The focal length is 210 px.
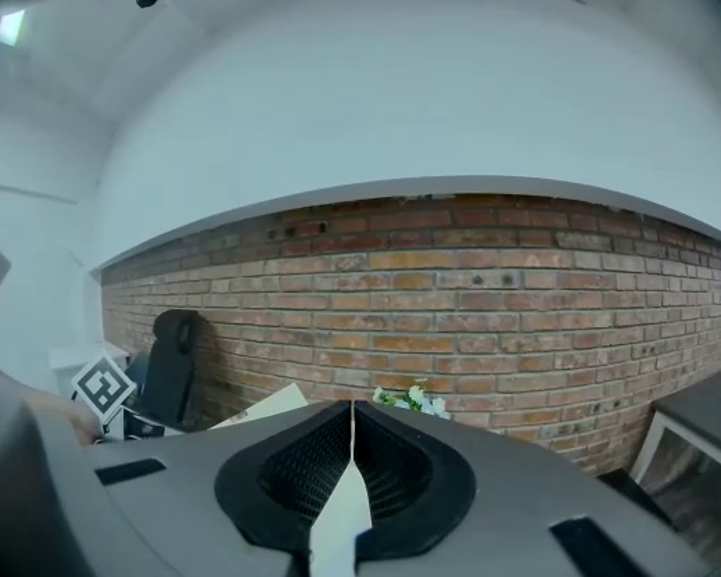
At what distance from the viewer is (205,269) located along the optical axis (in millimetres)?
770

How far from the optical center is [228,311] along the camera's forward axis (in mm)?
730

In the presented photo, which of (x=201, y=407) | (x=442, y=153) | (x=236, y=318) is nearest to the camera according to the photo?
(x=442, y=153)

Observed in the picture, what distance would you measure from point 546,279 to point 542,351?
0.20m

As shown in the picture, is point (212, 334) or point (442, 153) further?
point (212, 334)

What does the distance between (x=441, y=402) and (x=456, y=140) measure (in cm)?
61.5

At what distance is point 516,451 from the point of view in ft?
0.17

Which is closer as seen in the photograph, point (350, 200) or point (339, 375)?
point (350, 200)

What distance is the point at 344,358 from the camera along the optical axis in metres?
0.61

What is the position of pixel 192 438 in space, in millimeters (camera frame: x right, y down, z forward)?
(-62, 55, 54)

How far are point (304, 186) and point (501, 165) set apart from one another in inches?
18.57

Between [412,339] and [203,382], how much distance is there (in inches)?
36.66

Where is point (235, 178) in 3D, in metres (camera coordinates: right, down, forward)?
(-0.392, -0.350, 0.563)

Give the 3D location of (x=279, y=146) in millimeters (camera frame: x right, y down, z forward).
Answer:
(-233, -414, 525)

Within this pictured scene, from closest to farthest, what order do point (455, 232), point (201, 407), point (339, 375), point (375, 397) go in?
point (375, 397)
point (455, 232)
point (339, 375)
point (201, 407)

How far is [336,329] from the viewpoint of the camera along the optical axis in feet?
2.03

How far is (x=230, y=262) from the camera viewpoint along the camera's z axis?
73.2 centimetres

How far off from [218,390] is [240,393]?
0.466 feet

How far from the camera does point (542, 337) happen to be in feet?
1.55

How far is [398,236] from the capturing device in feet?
1.91

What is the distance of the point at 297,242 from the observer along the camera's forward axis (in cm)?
65.9

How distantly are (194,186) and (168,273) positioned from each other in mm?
529

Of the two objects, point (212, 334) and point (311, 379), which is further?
point (212, 334)
